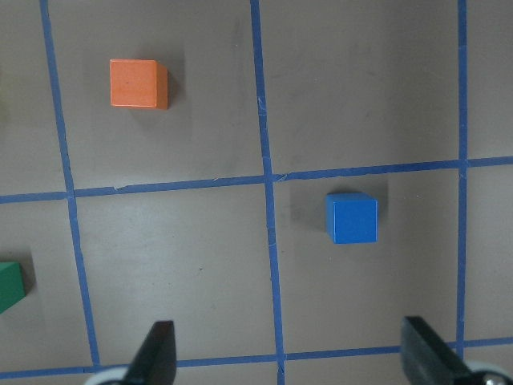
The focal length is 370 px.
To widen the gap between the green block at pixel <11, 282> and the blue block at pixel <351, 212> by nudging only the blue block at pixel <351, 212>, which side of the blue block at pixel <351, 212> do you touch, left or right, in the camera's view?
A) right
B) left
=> B) left
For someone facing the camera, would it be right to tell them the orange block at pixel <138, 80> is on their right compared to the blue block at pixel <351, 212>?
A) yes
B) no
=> A) yes
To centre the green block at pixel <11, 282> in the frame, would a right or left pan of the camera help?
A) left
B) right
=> A) left
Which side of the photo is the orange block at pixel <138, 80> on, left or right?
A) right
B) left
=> B) left
